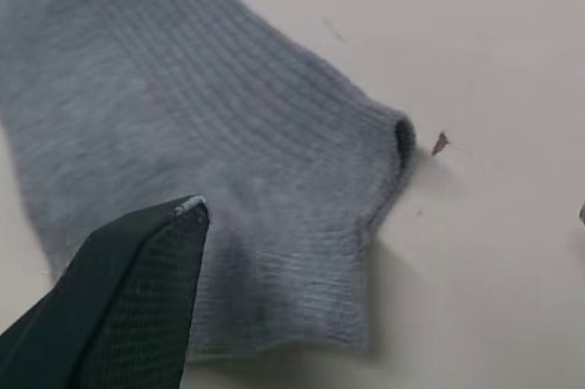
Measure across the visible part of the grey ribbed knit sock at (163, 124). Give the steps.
Physical span: about 7.8 cm
Opposite edges: (45, 251), (261, 19)
Span in the image = sqrt((261 - 45)^2 + (251 - 19)^2) = 317 px
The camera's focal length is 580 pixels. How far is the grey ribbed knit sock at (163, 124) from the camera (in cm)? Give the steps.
Depth = focal length * physical span / span in the image = 580 * 7.8 / 317 = 14.3 cm
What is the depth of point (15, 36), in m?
0.17
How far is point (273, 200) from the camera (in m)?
0.13
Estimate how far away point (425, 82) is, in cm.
14.3
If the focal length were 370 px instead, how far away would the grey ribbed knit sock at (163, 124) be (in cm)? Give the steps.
Depth = focal length * physical span / span in the image = 370 * 7.8 / 317 = 9.1 cm
